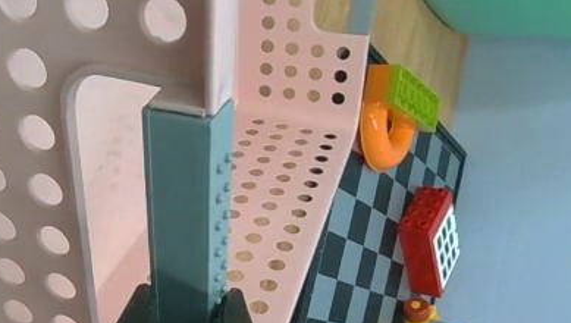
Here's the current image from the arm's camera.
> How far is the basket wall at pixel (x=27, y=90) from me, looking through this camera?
11.7 centimetres.
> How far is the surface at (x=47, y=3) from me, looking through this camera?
10.7 centimetres.
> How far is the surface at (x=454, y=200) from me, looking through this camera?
77.3 centimetres.
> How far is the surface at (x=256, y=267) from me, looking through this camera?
29.2 centimetres.
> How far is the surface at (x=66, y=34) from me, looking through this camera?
10.9 centimetres.
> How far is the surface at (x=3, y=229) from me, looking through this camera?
13.9 centimetres.
